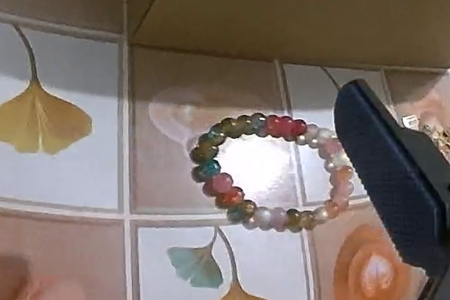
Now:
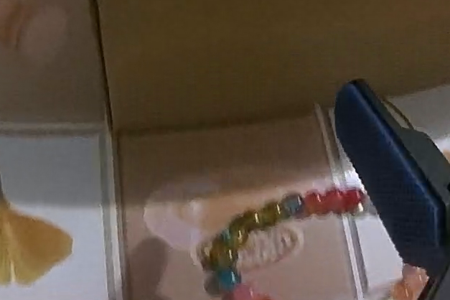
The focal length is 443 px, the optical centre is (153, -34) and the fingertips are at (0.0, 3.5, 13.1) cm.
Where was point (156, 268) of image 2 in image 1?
[156, 153]
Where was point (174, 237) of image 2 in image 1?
[170, 131]
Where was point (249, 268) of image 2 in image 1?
[225, 163]
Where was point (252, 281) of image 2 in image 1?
[227, 173]
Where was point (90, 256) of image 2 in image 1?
[105, 136]
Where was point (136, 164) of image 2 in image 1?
[145, 70]
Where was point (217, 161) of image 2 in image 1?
[203, 80]
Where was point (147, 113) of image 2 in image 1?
[157, 34]
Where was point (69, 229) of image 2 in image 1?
[90, 112]
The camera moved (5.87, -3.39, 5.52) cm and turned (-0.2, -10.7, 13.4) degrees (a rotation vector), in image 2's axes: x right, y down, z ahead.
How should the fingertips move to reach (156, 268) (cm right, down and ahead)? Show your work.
In image 1: (156, 153)
Lens distortion: noticeable, but triangulation still works here
With the camera's turn undone = (156, 153) rotated by (0.2, 10.7, -13.4) degrees = (284, 141)
Shift in x = 284 − 156 = 128 px
Pixels from centre = 284 − 153 = 131 px
Depth = (focal length × move right − pixels from centre × move ahead) / shift = (443 × 5.87 − 131 × 5.52) / 128 = (2600.41 − 723.12) / 128 = 1877.29 / 128 = 14.7 cm
Right of the camera ≈ 0.1 cm
Down from the camera ≈ 12.1 cm
From the fingertips = (right, down, depth) − fingertips = (0.1, 12.1, 14.7) − (0.0, 3.5, 13.1) = (0.1, 8.6, 1.6) cm
Between the fingers? no
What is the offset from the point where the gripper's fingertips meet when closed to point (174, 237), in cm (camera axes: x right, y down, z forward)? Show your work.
In image 1: (170, 131)
Lens distortion: too large to triangulate
Estimated depth ≈ 15.2 cm
Right of the camera ≈ 0.8 cm
Down from the camera ≈ 10.8 cm
From the fingertips = (right, down, depth) − fingertips = (0.8, 10.8, 15.2) − (0.0, 3.5, 13.1) = (0.8, 7.3, 2.1) cm
Between the fingers? no
